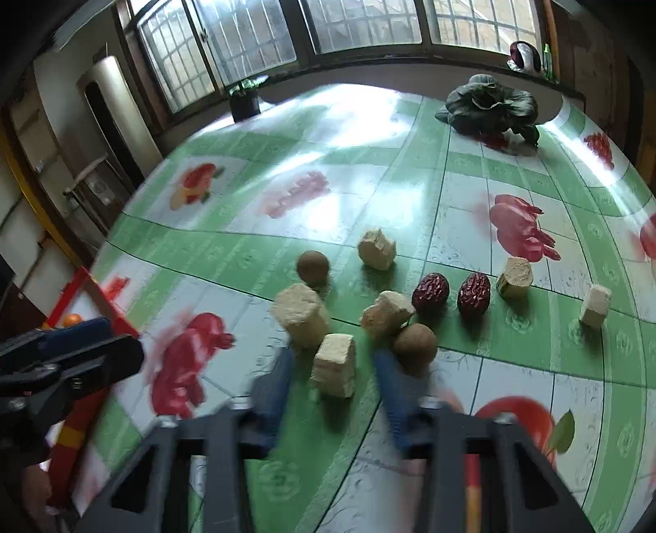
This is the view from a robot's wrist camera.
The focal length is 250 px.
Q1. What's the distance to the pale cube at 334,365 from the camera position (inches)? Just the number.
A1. 4

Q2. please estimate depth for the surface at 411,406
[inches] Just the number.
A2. 3

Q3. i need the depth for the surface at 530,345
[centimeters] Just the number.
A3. 11

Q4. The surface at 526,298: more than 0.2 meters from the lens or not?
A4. No

